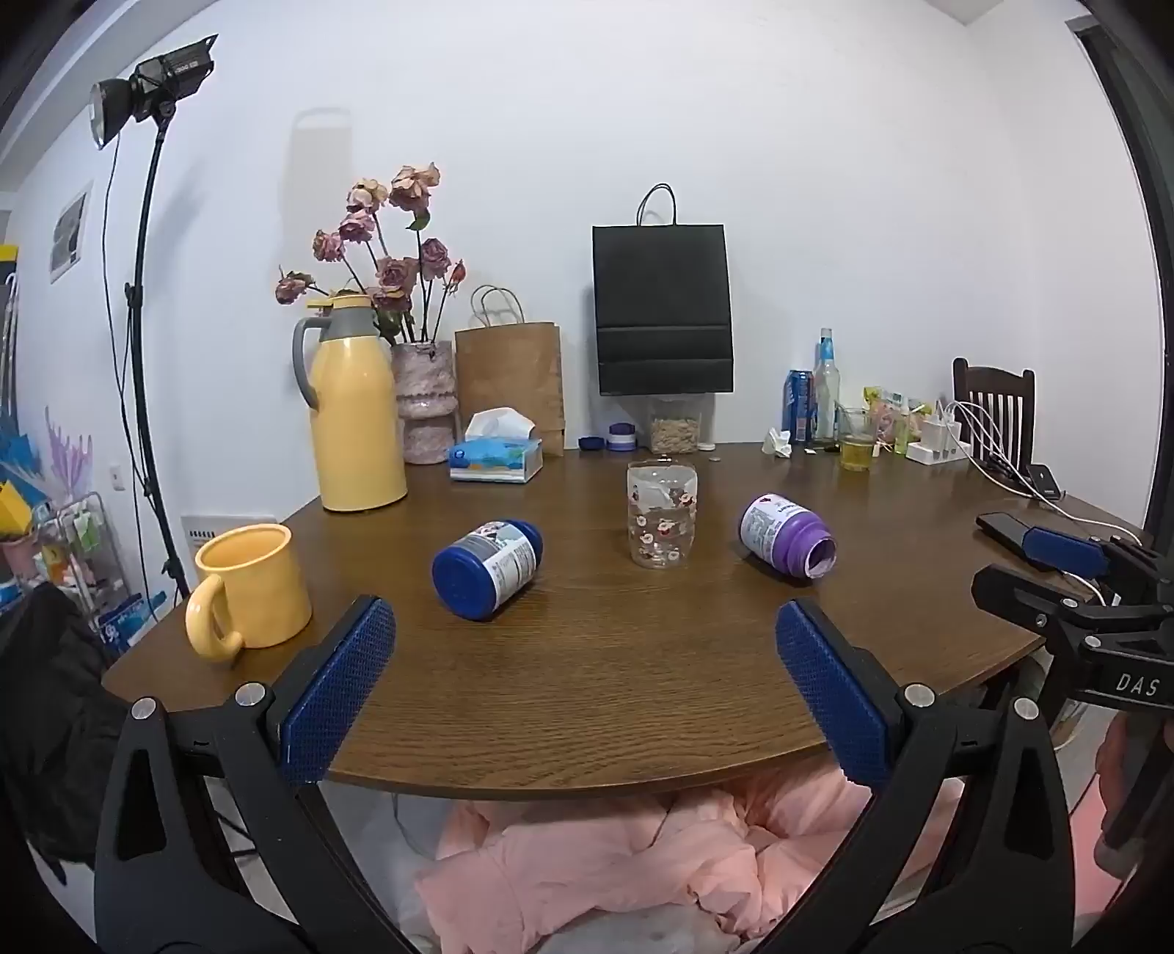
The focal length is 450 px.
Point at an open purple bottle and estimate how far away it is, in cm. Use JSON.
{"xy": [789, 535], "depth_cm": 36.7}
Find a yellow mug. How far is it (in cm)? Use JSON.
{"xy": [253, 587], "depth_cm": 26.9}
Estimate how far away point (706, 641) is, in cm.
30.8
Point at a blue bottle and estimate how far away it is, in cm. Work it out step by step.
Location: (487, 567)
Edges: (463, 536), (516, 596)
Span in pixels = sqrt((516 - 463)**2 + (596 - 536)**2) = 80 px
Physical span ~ 6.4 cm
Depth = focal length * physical span / span in pixels = 450 * 6.4 / 80 = 36.0 cm
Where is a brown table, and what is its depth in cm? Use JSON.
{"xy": [587, 696], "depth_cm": 25.9}
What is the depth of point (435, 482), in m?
0.731
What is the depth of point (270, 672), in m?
0.252
